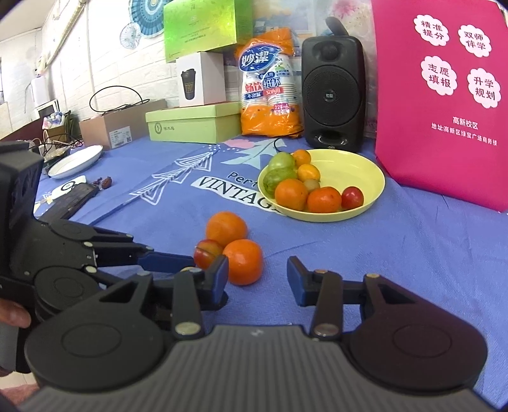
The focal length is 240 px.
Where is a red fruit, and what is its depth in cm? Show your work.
Location: (207, 249)
Edges: (195, 263), (216, 241)
Span in the image = √((216 − 195)² + (263 − 241)²) = 30 px
True span ≈ 2.9 cm
Distance = focal length × true span ÷ span in the image = 240 × 2.9 ÷ 30 = 23.2 cm
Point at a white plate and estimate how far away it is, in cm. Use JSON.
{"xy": [67, 169], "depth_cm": 54.7}
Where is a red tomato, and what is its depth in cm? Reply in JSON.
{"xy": [351, 195], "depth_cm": 26.4}
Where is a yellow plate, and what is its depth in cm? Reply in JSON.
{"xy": [341, 169], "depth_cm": 37.4}
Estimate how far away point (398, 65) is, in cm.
27.4
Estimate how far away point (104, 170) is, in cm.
50.4
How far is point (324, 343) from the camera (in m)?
0.050
